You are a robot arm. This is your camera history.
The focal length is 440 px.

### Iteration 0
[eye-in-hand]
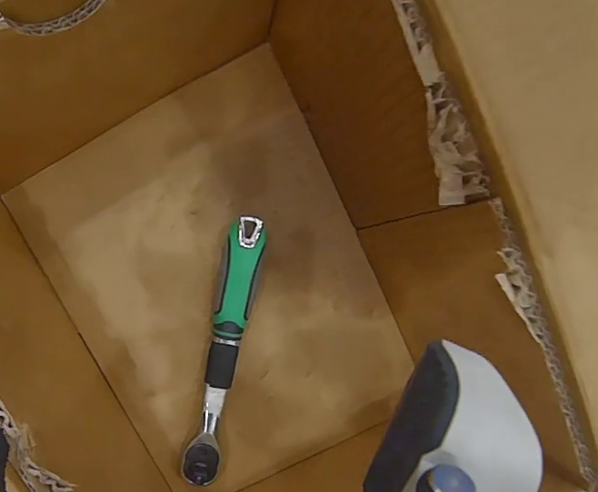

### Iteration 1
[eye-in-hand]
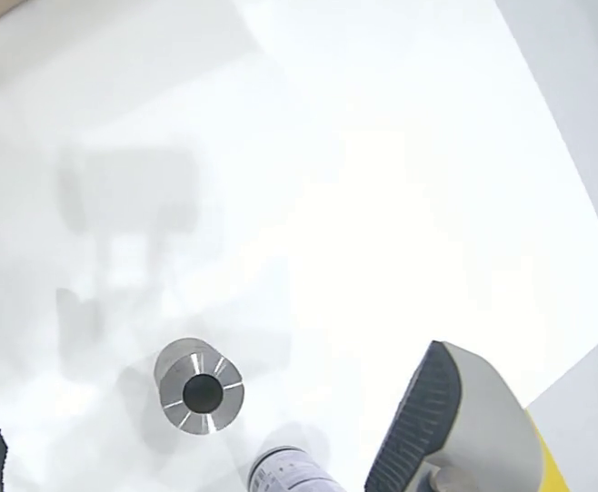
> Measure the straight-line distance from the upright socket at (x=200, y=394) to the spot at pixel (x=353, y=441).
12.2 centimeters
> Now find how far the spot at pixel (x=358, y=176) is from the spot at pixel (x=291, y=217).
4.6 centimeters
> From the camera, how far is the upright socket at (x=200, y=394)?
18.3 centimeters
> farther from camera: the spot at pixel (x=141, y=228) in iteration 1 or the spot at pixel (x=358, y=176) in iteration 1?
The spot at pixel (x=358, y=176) in iteration 1
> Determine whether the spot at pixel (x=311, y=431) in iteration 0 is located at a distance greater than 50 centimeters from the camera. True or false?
False
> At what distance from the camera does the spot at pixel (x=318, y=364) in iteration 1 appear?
25.5 centimeters
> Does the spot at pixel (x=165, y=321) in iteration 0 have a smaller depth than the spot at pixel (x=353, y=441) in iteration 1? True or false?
False
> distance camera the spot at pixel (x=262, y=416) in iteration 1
24.1 centimeters
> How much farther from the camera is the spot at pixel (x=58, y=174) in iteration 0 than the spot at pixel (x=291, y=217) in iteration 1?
5.0 centimeters
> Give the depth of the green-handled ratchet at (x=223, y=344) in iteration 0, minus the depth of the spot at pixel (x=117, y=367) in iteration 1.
8.9 centimeters
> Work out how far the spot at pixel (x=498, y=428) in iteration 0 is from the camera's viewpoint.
9.0 centimeters
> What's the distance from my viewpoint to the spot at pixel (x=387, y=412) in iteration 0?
34.4 centimeters
